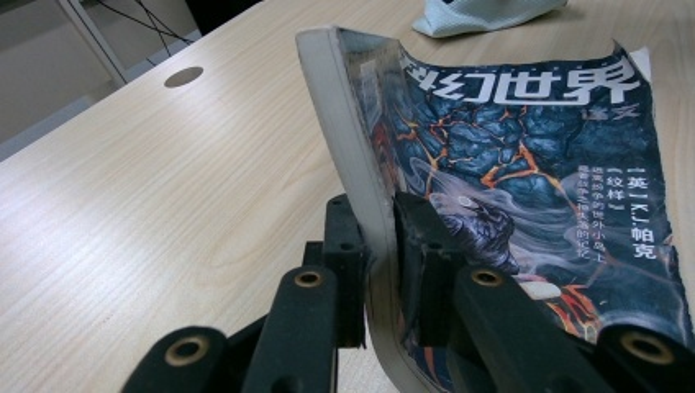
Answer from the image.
What's the distance to the magazine near [531, 164] from the camera position?
[1] 13.7 cm
[2] 32.9 cm
[3] 21.2 cm
-> [3] 21.2 cm
How far away does the point at [356, 25] sit from the point where this was shot?
[1] 43.0 cm
[2] 22.2 cm
-> [1] 43.0 cm
Give me the depth of the point at [20, 176].
[1] 62.4 cm
[2] 113.4 cm
[3] 206.1 cm
[4] 34.3 cm
-> [4] 34.3 cm
